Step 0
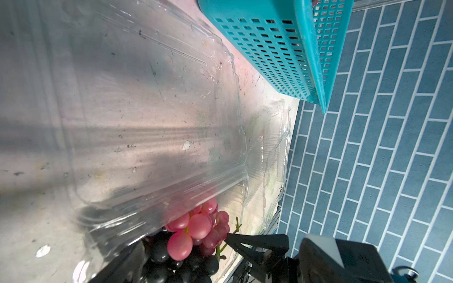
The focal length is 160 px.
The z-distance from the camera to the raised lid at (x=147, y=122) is 13.8 centimetres.
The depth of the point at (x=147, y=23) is 12.2 centimetres.
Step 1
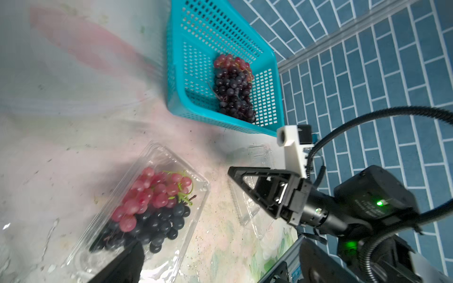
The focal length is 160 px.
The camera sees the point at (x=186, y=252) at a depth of 31.4 centimetres.
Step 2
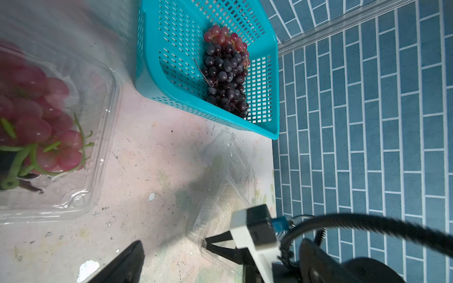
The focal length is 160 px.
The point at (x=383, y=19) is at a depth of 50.0 centimetres.
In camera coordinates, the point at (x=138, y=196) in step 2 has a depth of 22.9 centimetres.
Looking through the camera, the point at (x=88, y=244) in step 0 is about 12.2 centimetres away.
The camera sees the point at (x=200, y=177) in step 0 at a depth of 21.2 centimetres.
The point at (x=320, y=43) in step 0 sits 34.2 centimetres from the camera.
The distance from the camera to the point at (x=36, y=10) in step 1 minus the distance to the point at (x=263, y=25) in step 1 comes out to -32.4 centimetres.
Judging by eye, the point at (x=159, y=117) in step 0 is 14.7 centimetres from the camera.
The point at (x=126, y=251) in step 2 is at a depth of 8.0 centimetres.
